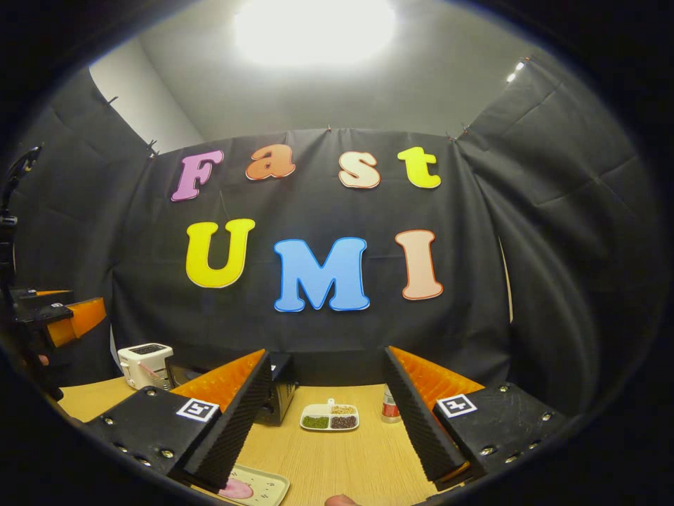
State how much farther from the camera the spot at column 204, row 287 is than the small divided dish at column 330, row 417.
275 mm.
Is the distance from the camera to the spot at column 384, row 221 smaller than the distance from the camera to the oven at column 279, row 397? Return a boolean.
False
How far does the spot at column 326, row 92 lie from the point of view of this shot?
1856 mm.
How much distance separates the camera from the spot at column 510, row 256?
756 mm.
